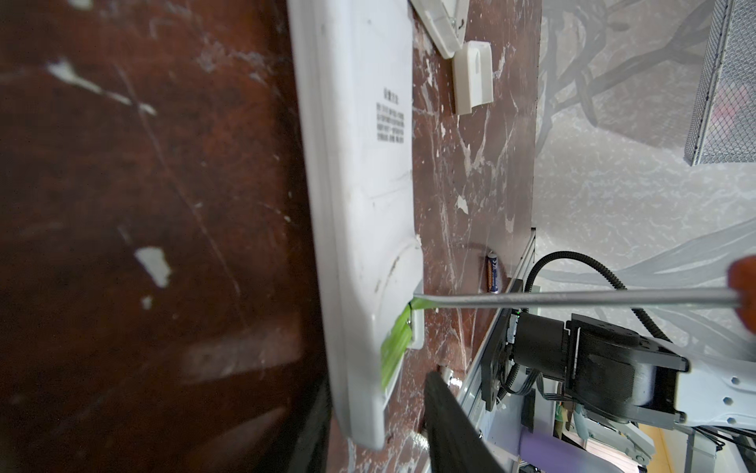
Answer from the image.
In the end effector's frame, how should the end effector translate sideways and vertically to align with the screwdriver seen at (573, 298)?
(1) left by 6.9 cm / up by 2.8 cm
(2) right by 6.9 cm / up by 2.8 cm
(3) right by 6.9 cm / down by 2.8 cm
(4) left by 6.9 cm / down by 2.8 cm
2
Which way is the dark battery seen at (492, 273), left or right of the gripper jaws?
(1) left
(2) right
2
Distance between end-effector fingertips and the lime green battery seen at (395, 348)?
1.6 cm
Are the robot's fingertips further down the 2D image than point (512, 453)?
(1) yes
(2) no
2
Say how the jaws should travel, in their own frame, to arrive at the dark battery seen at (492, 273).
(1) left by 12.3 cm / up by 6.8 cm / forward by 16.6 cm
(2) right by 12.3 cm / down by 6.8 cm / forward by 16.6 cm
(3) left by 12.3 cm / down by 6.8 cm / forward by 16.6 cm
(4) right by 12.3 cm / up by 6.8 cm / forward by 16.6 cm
2
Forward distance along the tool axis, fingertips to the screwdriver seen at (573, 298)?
1.1 cm
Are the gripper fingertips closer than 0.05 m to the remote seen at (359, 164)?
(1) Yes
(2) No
2
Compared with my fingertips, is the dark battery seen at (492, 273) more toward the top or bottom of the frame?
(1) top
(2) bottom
1
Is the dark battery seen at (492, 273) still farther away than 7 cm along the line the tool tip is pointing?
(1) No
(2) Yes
2
